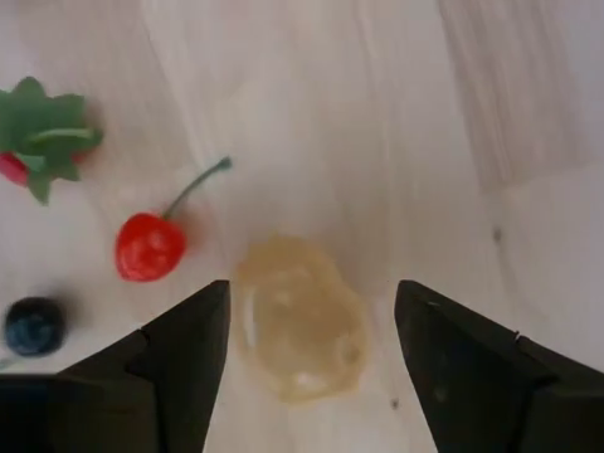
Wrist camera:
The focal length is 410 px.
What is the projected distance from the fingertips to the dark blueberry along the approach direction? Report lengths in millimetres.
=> 34
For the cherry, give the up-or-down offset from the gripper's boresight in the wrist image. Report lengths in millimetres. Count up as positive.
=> 4
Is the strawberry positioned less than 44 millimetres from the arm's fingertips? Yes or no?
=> no
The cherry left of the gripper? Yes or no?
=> yes
